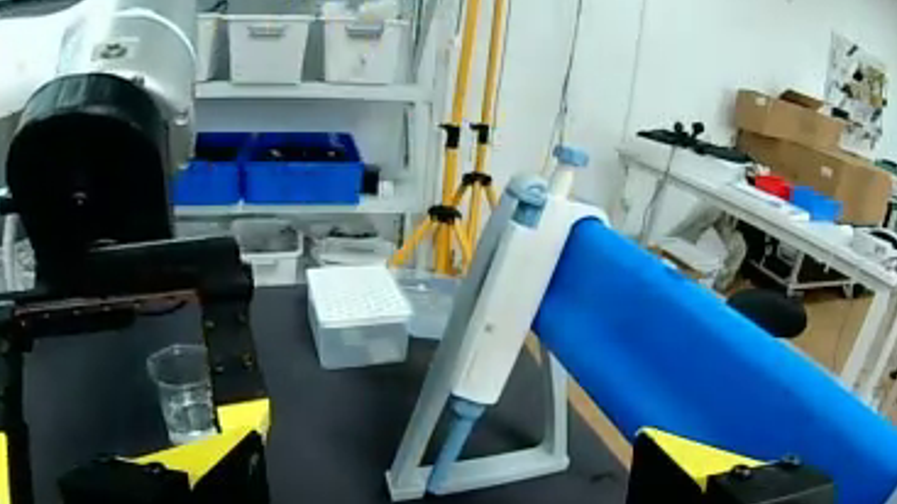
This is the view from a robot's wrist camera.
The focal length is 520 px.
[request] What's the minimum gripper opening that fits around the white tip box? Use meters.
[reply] 0.113m
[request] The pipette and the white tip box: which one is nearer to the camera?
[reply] The pipette
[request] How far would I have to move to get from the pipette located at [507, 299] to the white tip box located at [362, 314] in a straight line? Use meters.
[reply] 0.321m
